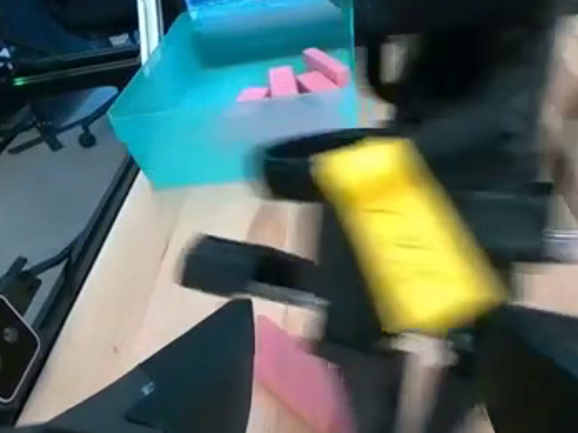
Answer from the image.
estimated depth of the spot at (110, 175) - 234.7 cm
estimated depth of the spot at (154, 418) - 6.1 cm
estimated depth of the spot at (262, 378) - 26.5 cm
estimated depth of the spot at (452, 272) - 12.0 cm
